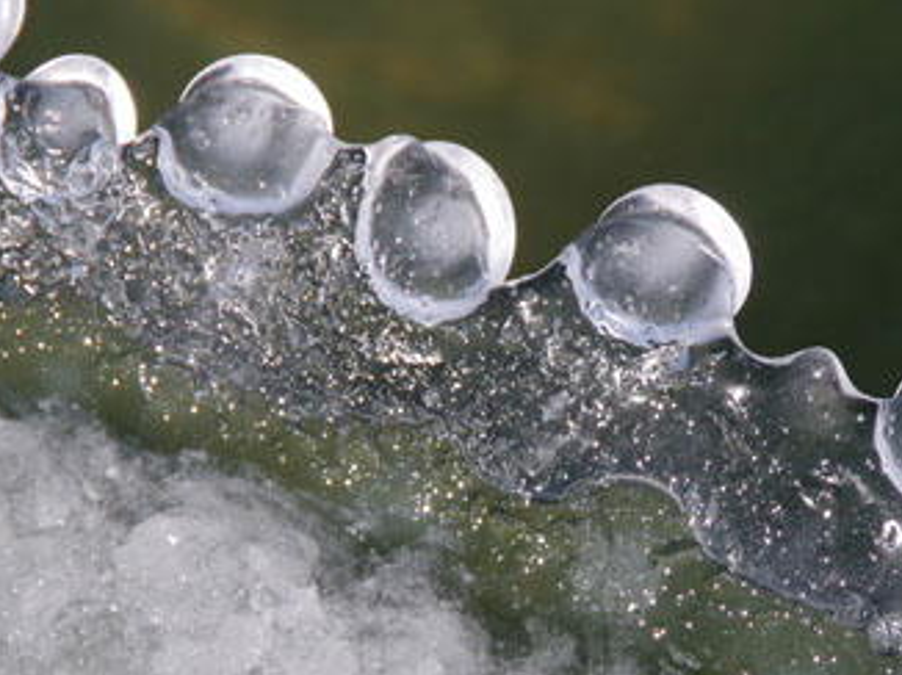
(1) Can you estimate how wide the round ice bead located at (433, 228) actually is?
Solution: 0.9 centimetres
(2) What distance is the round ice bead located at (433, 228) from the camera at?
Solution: 15.6 centimetres
